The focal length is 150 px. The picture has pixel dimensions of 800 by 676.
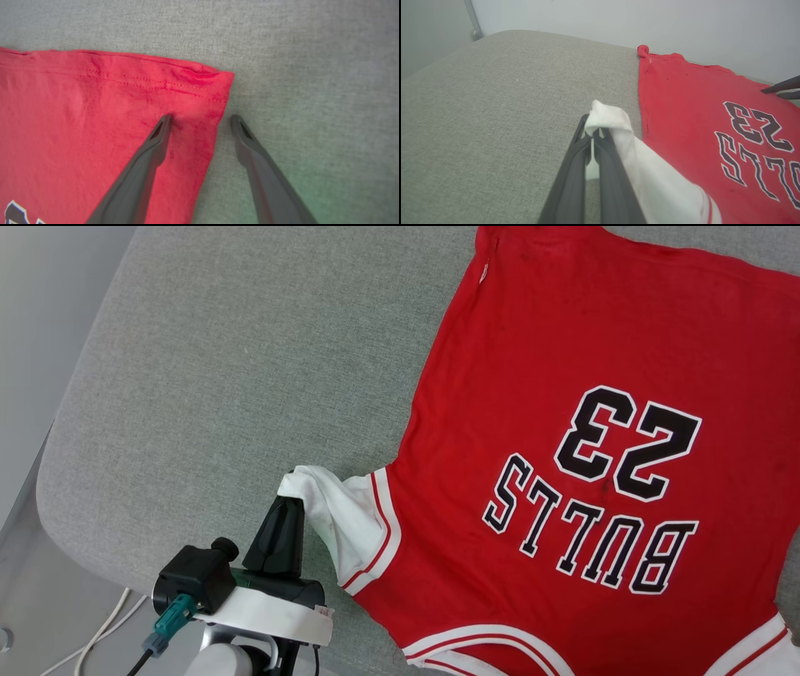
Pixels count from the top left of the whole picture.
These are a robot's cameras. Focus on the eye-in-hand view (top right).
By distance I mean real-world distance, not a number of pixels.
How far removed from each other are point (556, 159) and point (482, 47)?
0.314 metres

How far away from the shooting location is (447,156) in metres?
0.145

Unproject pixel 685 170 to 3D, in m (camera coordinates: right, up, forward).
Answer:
(0.092, -0.068, 0.162)

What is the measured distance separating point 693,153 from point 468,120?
0.267 metres

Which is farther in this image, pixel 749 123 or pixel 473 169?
pixel 749 123

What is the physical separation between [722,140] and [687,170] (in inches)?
3.09

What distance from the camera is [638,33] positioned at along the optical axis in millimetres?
551

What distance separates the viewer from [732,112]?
239 mm

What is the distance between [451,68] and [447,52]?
0.446 m

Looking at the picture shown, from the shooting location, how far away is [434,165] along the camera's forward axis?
0.453 ft

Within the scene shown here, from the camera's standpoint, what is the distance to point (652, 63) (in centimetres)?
32.9

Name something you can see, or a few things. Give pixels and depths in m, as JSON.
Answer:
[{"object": "pale wall", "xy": [619, 22], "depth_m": 0.537}, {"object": "metal post", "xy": [475, 24], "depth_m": 0.625}]

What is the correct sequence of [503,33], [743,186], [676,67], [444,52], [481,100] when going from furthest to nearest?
[444,52]
[503,33]
[676,67]
[481,100]
[743,186]

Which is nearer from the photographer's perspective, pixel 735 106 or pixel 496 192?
pixel 496 192

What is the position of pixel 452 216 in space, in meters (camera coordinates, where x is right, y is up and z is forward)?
(-0.120, -0.090, 0.116)

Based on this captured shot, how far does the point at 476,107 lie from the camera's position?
0.188 m

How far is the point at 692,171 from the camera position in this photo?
162mm

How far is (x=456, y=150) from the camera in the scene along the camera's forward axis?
5.89 inches
